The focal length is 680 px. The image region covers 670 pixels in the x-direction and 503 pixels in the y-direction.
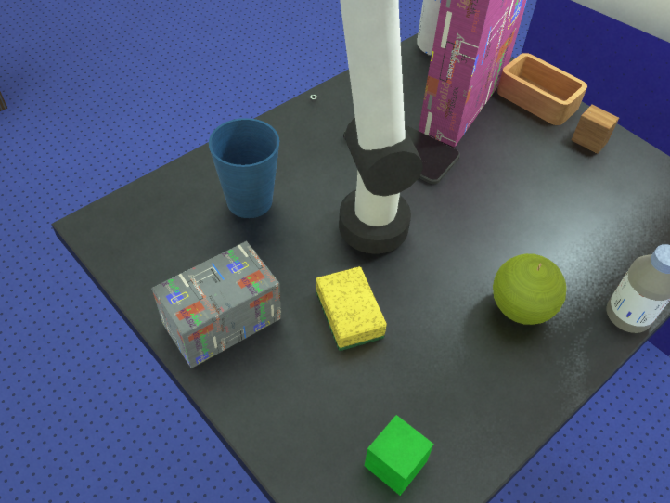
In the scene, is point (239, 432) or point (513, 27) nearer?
point (239, 432)

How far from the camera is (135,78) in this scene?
85.40 inches

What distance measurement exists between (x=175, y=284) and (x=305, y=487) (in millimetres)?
249

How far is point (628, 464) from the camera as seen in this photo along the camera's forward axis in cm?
144.7

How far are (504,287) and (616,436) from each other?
0.916m

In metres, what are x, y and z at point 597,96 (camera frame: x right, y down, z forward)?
(0.539, -0.318, 1.391)

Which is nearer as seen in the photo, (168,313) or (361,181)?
(168,313)

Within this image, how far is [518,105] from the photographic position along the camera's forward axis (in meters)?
1.041

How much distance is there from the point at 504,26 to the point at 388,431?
0.575 meters

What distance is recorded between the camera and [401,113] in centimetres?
70.9

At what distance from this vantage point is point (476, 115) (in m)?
1.017

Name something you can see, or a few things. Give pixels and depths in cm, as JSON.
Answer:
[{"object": "bottle", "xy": [646, 290], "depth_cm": 73.7}, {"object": "cup", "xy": [245, 149], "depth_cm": 87.3}, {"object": "box", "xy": [218, 303], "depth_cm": 71.5}, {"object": "sponge", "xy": [350, 308], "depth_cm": 76.8}]

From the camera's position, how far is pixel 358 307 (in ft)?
2.523

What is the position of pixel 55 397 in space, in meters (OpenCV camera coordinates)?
(-0.610, 0.319, 1.496)

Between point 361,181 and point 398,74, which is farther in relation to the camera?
point 361,181

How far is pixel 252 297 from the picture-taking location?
2.370 ft

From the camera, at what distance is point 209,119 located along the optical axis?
2.065 m

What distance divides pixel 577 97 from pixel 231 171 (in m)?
0.537
